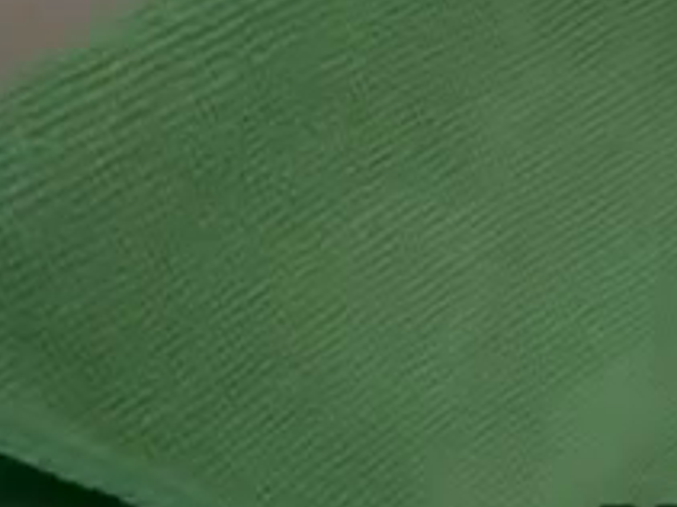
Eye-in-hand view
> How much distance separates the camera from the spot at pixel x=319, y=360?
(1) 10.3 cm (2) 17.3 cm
(2) 17.3 cm
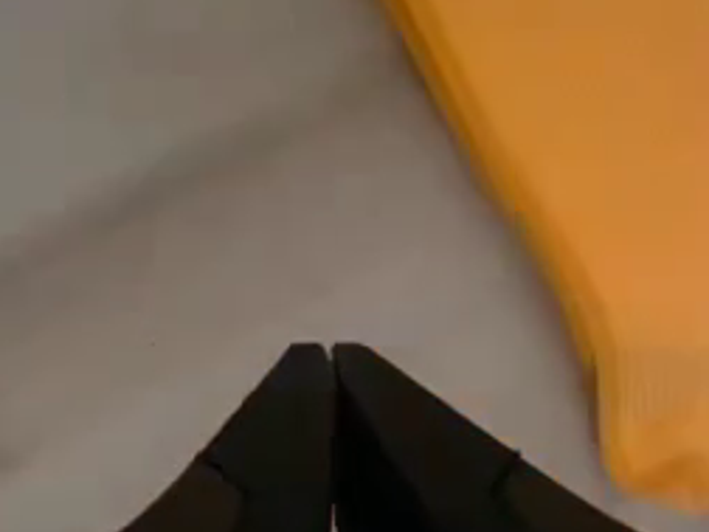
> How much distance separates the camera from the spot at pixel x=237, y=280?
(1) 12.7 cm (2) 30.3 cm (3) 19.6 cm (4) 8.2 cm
(3) 19.6 cm
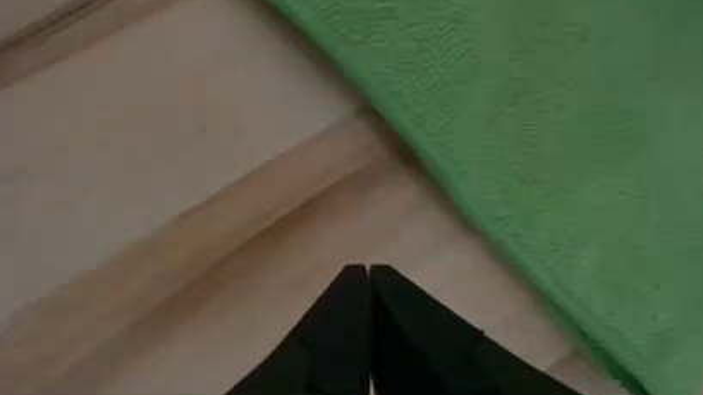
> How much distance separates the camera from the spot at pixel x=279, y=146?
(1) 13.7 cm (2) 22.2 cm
(1) 13.7 cm
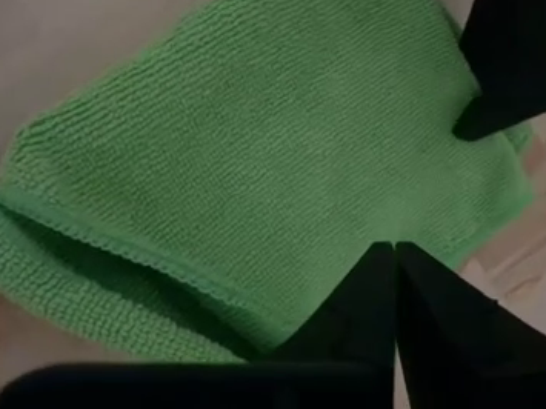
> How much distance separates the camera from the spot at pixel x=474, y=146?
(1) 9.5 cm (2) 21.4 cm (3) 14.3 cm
(2) 21.4 cm
